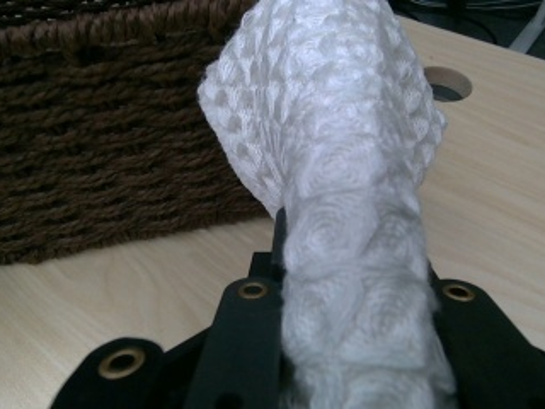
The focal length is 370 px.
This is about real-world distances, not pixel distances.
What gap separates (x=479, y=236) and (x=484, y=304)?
162 millimetres

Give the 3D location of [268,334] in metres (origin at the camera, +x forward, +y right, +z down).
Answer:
(0.064, -0.001, 0.023)

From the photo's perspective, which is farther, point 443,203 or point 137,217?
point 443,203

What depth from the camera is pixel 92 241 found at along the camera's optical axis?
21.2cm

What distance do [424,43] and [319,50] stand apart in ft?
1.005

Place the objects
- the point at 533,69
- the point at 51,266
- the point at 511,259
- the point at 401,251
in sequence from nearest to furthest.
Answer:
1. the point at 401,251
2. the point at 511,259
3. the point at 51,266
4. the point at 533,69

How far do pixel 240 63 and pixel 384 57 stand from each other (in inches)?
1.66

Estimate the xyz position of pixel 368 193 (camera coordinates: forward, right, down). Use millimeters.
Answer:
(72, 19, -2)

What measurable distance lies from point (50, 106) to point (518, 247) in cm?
24.4

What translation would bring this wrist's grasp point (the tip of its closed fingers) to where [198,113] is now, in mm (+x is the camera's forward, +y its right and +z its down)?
(52, -49, -46)

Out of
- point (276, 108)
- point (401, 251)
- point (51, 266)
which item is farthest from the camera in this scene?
point (51, 266)

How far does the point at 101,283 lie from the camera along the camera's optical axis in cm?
21.1

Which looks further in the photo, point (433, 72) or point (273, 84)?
point (433, 72)

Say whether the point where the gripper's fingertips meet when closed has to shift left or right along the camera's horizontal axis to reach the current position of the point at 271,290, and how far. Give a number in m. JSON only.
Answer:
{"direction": "left", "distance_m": 0.017}

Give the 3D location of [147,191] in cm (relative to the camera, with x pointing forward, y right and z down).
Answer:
(19.2, -6.3, -0.6)

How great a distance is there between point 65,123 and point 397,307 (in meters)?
0.154

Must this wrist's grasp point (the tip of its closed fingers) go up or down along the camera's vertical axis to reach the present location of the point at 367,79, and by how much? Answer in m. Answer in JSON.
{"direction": "up", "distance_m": 0.035}

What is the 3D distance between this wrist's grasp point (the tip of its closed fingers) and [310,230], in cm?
4.1

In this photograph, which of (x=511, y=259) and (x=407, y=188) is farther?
(x=511, y=259)

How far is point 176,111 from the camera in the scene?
162 mm

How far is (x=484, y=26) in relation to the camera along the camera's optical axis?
165.3 cm

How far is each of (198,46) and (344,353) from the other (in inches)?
4.91

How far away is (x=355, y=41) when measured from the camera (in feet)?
0.287

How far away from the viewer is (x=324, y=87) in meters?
0.085

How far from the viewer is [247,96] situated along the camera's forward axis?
0.109 m

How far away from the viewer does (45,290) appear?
211 mm

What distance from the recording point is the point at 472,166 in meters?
0.243
